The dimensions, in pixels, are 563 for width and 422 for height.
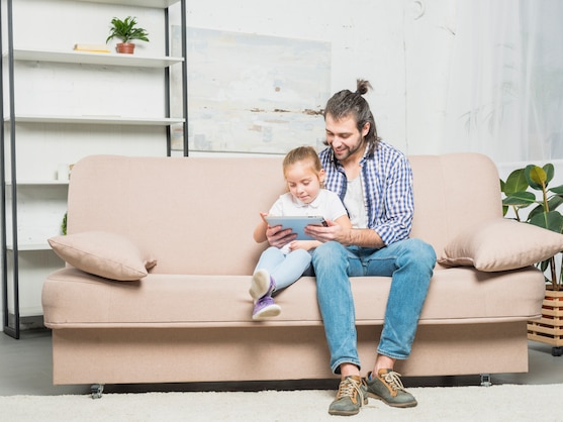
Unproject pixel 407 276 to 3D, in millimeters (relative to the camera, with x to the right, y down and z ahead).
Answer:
(411, 212, 2451)

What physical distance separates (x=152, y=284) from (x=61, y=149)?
2.13 m

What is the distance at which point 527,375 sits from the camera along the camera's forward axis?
116 inches

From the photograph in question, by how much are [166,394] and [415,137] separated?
347cm

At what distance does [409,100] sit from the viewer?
5.52 metres

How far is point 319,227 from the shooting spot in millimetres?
2613

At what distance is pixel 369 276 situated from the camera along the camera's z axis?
2704mm

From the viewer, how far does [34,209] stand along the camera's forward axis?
4311 mm

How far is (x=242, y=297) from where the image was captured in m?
2.45

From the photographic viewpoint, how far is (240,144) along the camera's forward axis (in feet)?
16.1

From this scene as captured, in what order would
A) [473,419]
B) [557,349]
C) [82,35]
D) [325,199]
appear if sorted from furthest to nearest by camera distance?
[82,35]
[557,349]
[325,199]
[473,419]

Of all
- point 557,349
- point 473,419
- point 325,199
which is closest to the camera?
point 473,419

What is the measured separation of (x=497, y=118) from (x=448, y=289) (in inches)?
97.0

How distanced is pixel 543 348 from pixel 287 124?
2.25 m

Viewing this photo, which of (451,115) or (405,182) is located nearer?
(405,182)

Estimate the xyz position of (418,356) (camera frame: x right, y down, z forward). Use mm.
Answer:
(476, 506, 2614)

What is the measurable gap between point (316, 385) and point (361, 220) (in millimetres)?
635

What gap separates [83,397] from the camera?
254cm

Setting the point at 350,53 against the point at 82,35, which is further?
the point at 350,53

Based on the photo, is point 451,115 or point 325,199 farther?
point 451,115

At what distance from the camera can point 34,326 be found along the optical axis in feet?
14.1

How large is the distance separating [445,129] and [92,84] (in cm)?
244

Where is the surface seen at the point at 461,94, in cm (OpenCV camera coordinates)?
(123, -80, 515)
